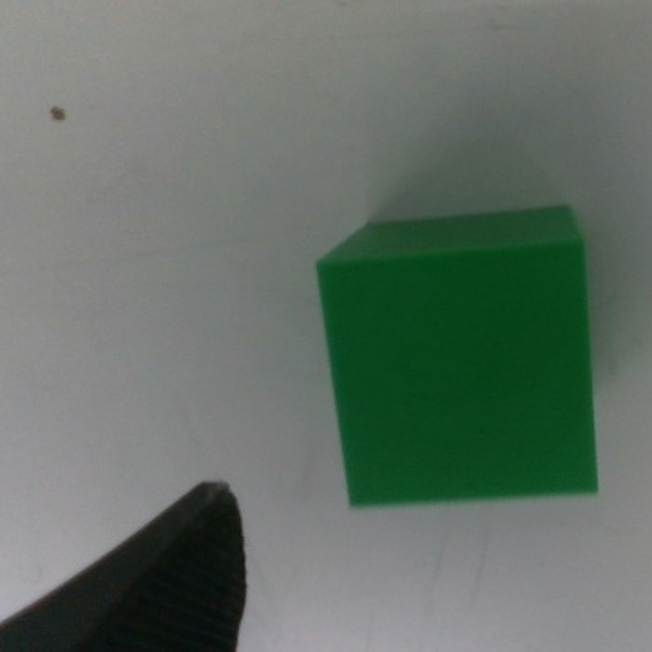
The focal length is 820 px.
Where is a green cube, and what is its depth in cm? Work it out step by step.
Location: (455, 290)
Edge pixels: (332, 363), (587, 348)
Size in the image = sqrt((587 - 332)^2 + (363 - 348)^2) = 255 px
Physical size: about 4.5 cm
Distance = focal length * physical size / size in the image = 820 * 4.5 / 255 = 14.5 cm
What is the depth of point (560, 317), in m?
0.141
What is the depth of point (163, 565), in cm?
9.1
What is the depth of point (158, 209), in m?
0.195
